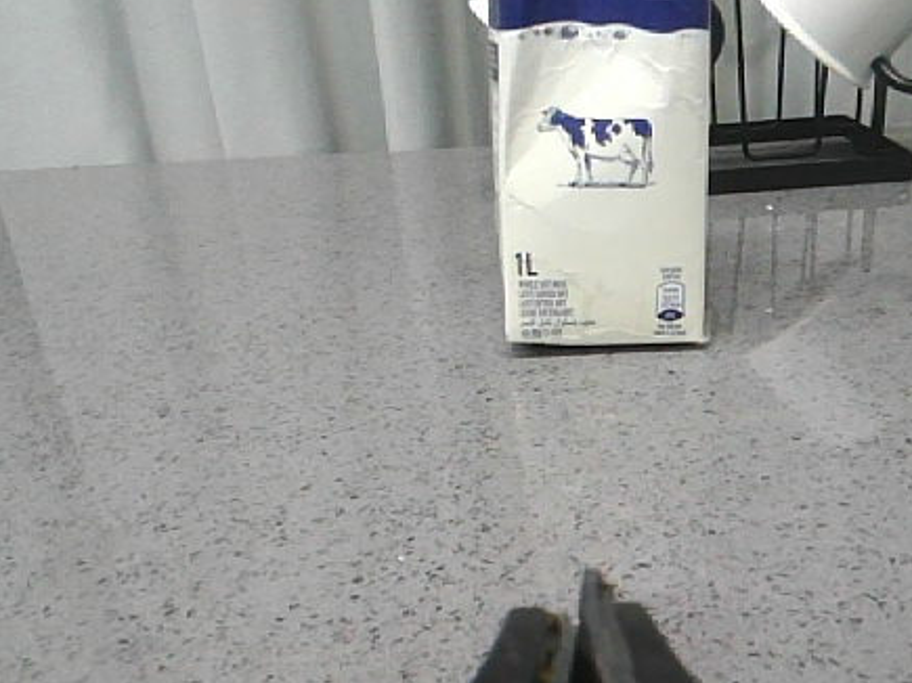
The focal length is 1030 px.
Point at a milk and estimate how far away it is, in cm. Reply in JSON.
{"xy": [598, 103], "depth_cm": 34.4}
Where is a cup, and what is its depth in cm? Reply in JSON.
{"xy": [850, 24], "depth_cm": 52.5}
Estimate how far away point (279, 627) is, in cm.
24.7
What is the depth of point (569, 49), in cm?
33.8
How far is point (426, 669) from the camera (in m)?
0.23
